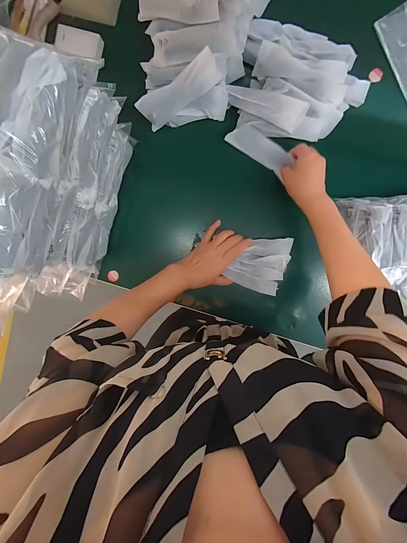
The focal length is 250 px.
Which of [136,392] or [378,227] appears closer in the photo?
[136,392]

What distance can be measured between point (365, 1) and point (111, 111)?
0.518 m

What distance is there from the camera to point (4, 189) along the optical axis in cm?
24.1

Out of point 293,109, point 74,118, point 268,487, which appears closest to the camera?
point 268,487

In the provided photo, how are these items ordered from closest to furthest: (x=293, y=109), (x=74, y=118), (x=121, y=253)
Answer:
1. (x=74, y=118)
2. (x=293, y=109)
3. (x=121, y=253)

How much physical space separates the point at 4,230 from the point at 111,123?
0.237 meters

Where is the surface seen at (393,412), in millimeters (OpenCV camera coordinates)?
(162, 120, 224)

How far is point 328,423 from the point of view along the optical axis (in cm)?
21.4

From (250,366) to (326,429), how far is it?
0.250 feet

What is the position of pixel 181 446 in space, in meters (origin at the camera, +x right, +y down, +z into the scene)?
(-0.018, 0.131, 0.194)

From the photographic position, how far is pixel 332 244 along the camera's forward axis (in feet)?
1.232

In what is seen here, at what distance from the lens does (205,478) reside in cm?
17.6

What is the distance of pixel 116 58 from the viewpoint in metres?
0.553

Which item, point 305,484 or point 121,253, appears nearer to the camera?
point 305,484

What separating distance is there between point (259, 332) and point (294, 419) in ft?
0.770

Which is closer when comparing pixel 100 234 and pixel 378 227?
pixel 378 227

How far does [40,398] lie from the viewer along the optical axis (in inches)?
9.71

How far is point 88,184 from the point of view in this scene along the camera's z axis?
37.3 centimetres

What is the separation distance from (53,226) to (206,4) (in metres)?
0.411

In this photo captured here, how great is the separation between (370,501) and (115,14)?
773 mm

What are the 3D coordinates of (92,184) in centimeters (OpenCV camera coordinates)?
(-17.8, -14.0, 38.0)

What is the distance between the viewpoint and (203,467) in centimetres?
18.2

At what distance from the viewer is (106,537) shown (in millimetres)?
154
